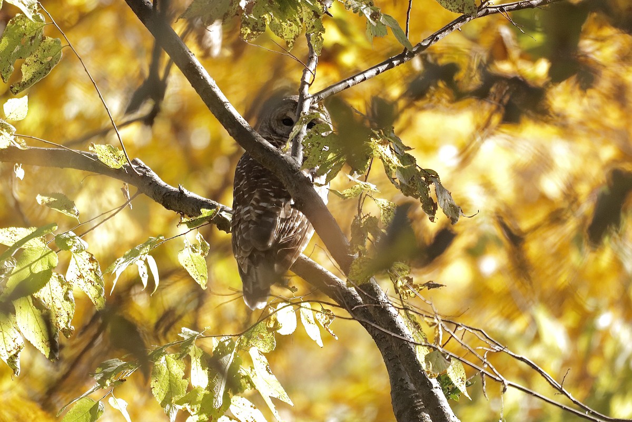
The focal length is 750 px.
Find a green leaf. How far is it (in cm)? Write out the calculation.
Location: (222, 368)
Endpoints: (216, 408), (227, 337)
Size in pixels = √((227 − 216)² + (408 − 337)²) = 72 px
Real size ≈ 13.6 cm
Distance = focal length × real size ÷ size in pixels = 750 × 13.6 ÷ 72 = 141.7 cm
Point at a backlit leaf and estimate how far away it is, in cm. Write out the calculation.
Location: (87, 277)
Endpoints: (75, 252), (102, 307)
Size in pixels = √((102 − 75)² + (307 − 252)²) = 61 px
Real size ≈ 11.0 cm
Distance = focal length × real size ÷ size in pixels = 750 × 11.0 ÷ 61 = 135.2 cm
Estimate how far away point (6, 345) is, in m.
1.285
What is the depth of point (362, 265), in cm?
127.3
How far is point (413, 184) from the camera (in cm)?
125.0
